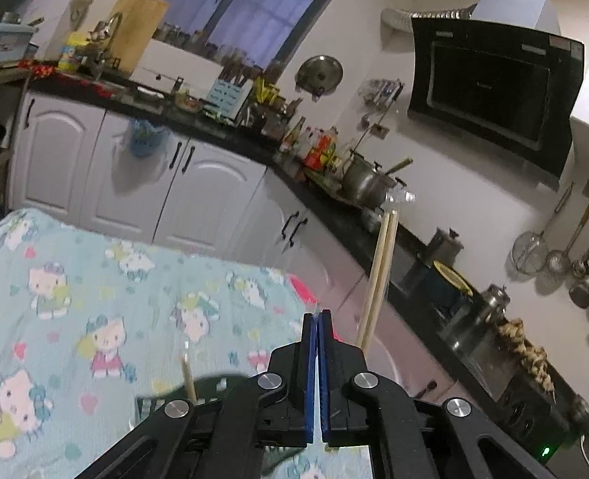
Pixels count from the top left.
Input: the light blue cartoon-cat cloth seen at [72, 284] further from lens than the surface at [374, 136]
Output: No.
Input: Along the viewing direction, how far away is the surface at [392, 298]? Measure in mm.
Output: About 683 millimetres from the camera.
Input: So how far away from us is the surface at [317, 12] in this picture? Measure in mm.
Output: About 1527 millimetres from the camera.
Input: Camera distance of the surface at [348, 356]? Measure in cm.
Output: 9.1 centimetres from the camera.
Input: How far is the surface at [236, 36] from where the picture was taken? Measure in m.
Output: The surface at [236, 36] sits about 1.518 metres away.
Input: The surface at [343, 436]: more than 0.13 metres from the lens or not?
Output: No.
